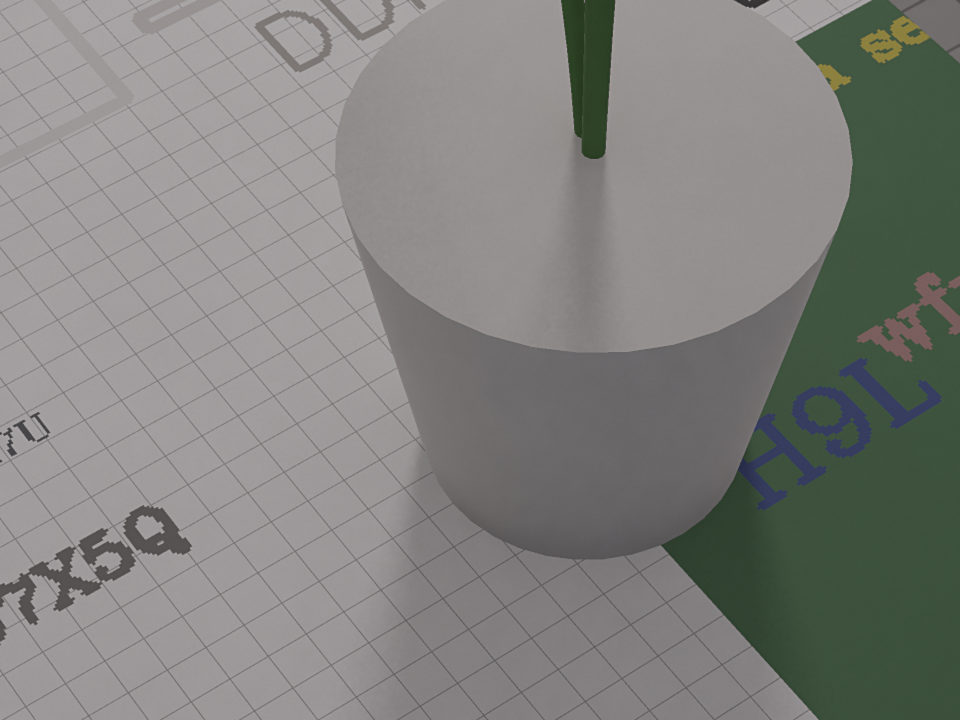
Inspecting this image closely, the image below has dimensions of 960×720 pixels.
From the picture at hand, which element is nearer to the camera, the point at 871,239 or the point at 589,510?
the point at 589,510

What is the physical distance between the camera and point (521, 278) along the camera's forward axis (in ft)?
1.524

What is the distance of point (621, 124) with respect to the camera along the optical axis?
0.485 metres

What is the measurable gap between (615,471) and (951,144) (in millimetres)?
137

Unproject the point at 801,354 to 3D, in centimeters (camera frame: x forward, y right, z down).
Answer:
(55.5, 6.3, -0.1)

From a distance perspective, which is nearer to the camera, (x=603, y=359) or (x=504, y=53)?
(x=603, y=359)

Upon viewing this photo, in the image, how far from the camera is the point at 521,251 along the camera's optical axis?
46.8 centimetres

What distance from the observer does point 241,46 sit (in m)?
0.608

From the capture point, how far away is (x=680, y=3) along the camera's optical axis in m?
0.503

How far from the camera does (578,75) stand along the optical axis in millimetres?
477

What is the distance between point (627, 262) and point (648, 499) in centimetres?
5.8

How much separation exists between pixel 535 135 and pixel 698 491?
7.6cm

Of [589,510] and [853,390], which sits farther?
[853,390]

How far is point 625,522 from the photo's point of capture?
1.683ft

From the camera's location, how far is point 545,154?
1.579 feet

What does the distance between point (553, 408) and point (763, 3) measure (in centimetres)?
17.2

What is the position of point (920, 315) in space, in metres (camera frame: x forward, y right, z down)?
(0.561, 0.087, -0.009)

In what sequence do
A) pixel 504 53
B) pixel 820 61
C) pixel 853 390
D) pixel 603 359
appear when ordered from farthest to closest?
pixel 820 61 > pixel 853 390 > pixel 504 53 > pixel 603 359

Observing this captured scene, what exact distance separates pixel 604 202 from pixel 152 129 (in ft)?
0.493

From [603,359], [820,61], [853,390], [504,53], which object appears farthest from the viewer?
[820,61]

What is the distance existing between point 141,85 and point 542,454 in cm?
15.8

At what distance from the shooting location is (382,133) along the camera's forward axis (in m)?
0.485

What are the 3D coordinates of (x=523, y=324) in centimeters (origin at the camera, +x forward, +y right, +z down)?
(45.9, 0.7, -0.6)
